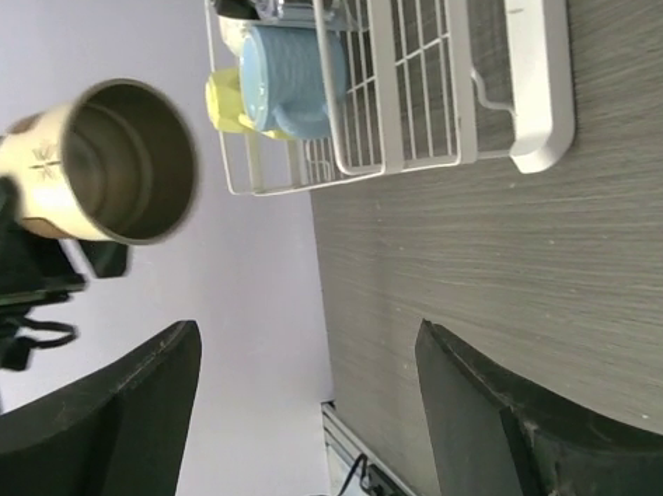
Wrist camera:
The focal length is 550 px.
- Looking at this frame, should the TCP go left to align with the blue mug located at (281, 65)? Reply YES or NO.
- YES
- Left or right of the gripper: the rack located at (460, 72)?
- Right
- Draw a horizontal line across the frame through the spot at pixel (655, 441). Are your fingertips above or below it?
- Above
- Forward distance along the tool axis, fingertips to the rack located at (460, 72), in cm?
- 24.0 centimeters
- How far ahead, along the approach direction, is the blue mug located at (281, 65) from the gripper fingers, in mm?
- 387 millimeters
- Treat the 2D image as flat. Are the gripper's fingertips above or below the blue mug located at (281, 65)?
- Below
